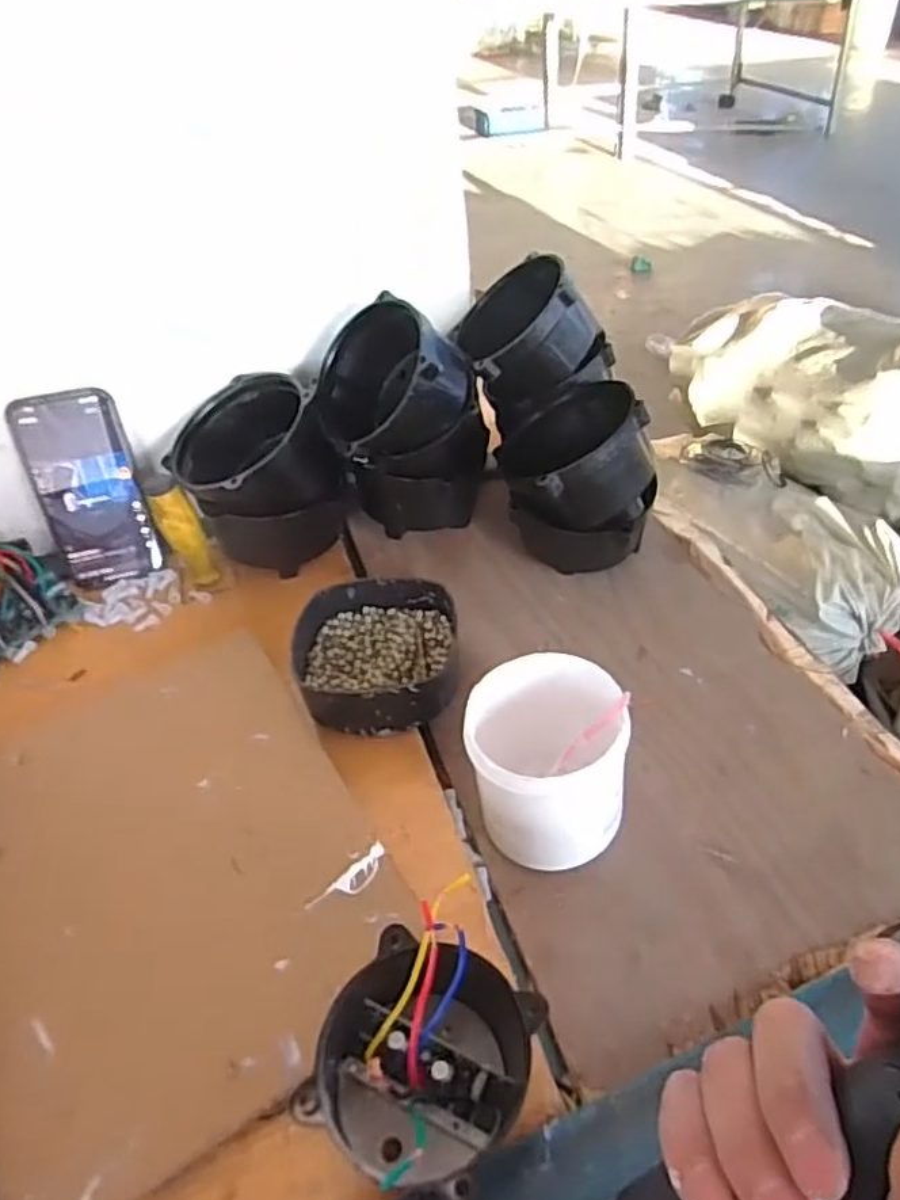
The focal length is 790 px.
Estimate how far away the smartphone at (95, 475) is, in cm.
67.3
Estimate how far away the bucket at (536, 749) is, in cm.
48.9
